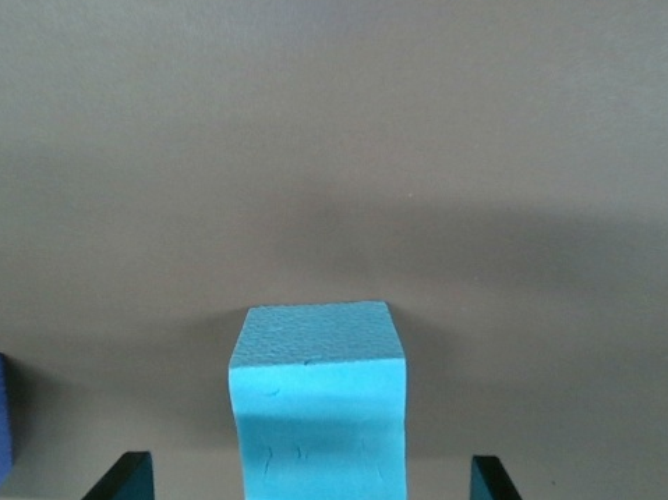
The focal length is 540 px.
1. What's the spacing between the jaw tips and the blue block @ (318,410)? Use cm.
2.3 centimeters, roughly.
